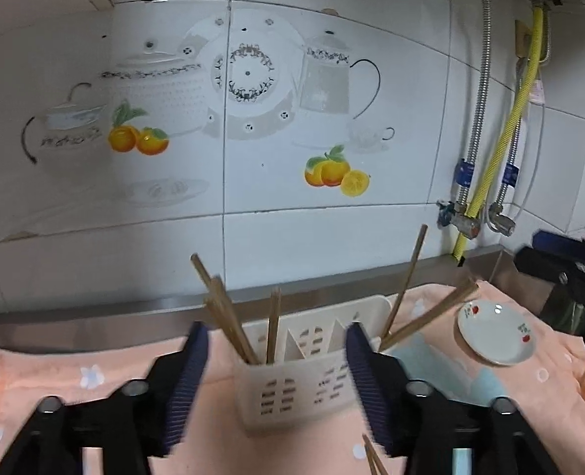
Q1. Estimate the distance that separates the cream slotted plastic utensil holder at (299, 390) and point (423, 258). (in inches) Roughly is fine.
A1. Approx. 14 in

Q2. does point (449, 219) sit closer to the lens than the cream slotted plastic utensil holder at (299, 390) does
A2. No

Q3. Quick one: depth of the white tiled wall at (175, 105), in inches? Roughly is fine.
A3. Approx. 11 in

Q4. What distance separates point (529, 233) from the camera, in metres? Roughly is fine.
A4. Approx. 0.56 m

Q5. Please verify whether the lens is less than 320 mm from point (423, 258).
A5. No

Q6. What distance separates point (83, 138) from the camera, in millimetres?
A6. Approx. 252 mm

